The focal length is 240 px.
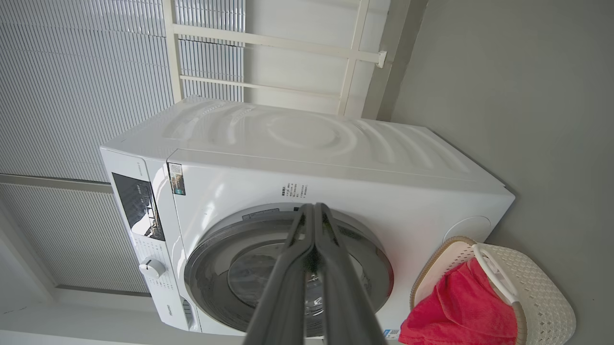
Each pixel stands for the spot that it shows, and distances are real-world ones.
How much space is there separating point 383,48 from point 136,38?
3.930 ft

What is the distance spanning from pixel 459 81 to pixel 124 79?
4.955 feet

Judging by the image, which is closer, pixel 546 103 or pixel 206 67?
pixel 546 103

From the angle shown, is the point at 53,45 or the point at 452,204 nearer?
the point at 452,204

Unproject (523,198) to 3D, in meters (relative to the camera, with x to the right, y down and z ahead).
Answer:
(0.448, 0.016, 0.473)

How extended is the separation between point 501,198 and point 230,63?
3.820 ft

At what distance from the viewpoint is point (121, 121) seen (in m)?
1.313

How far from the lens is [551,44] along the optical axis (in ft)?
1.395

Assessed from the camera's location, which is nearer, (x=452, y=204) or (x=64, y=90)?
(x=452, y=204)

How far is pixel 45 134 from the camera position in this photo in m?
1.327

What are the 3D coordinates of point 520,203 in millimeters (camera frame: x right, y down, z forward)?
(447, 27, 480)

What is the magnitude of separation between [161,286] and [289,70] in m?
1.054

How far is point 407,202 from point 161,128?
53.7 cm

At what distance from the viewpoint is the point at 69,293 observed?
1.881 metres

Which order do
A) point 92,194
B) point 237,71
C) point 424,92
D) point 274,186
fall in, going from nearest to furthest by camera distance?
point 274,186 → point 424,92 → point 237,71 → point 92,194

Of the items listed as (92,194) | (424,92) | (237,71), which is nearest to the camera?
(424,92)

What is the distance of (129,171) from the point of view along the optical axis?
0.422m

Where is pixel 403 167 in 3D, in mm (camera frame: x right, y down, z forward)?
(204, -49, 492)

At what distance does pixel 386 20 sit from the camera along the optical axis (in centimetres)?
114.1

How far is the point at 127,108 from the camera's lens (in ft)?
4.191

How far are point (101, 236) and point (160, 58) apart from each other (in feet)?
4.494

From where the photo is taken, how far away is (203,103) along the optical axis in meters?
0.693

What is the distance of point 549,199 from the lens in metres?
0.421
